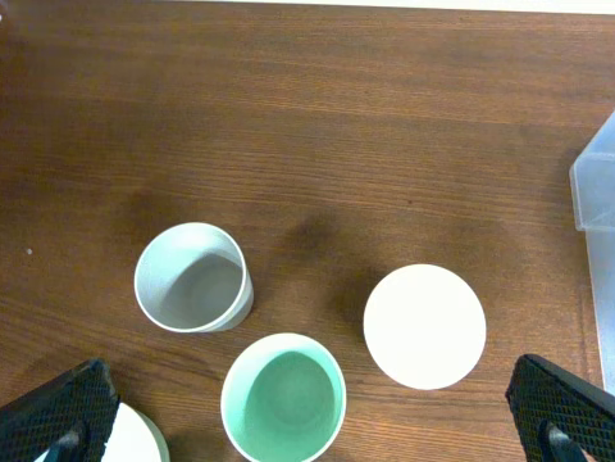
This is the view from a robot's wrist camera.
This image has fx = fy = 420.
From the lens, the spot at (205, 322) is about 0.358 m away.
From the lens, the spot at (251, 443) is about 0.267 m away.
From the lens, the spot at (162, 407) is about 0.341 m away.
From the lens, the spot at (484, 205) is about 0.377 m away.
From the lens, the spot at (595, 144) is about 0.338 m away.
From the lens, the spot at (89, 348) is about 0.364 m away.
